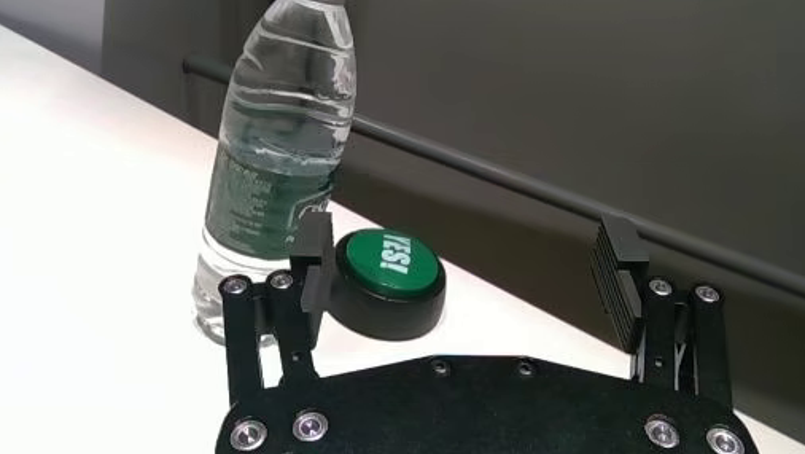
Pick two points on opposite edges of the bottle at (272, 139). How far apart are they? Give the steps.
Real size ≈ 5.3 cm
Opposite edges: (219, 129), (341, 153)
Size in pixels = sqrt((341 - 219)^2 + (153 - 129)^2) = 124 px
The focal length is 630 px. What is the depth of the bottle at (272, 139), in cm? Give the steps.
Depth = focal length * real size / size in pixels = 630 * 5.3 / 124 = 26.9 cm
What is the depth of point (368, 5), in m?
0.880
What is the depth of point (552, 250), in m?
0.931
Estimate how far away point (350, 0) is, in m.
0.887
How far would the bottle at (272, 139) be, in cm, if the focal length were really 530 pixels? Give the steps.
Depth = focal length * real size / size in pixels = 530 * 5.3 / 124 = 22.7 cm
